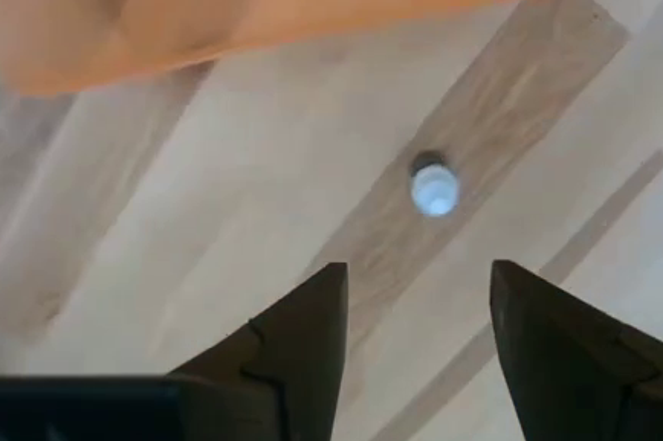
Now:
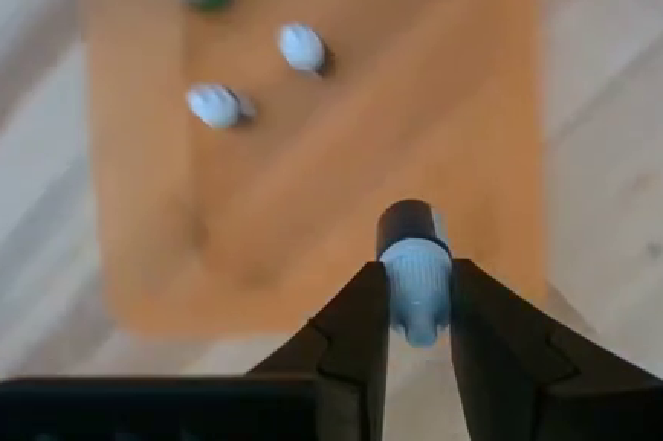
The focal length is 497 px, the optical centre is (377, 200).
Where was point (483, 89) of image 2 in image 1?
out of view
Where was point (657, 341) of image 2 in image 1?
out of view
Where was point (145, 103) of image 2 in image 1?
out of view
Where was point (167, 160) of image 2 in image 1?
out of view
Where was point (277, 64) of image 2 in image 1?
out of view
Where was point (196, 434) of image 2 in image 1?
on the gripper
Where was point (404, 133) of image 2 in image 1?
out of view
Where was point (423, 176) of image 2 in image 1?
out of view
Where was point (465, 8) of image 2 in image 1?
out of view
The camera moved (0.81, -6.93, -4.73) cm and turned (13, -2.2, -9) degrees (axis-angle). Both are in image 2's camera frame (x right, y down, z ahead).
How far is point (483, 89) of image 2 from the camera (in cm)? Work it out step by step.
In image 1: out of view, so can't triangulate
Depth by eye ≈ 25.7 cm
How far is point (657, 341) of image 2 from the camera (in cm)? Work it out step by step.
In image 1: out of view, so can't triangulate
Depth by eye ≈ 25.9 cm
